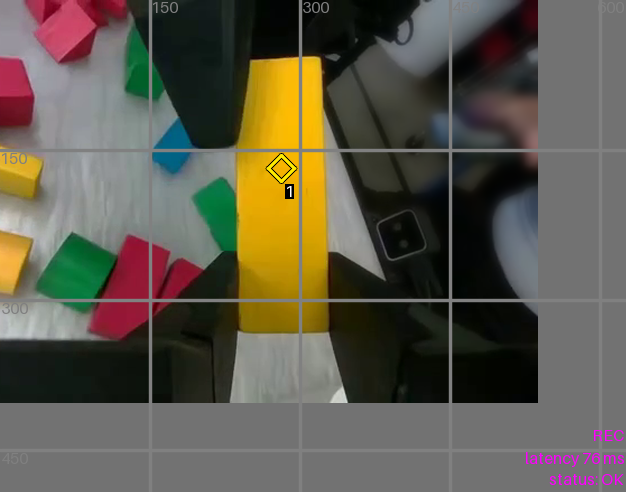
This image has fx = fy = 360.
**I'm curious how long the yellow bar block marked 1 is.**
0.075 m

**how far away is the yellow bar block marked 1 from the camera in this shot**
0.099 m

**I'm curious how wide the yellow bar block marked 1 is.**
0.024 m

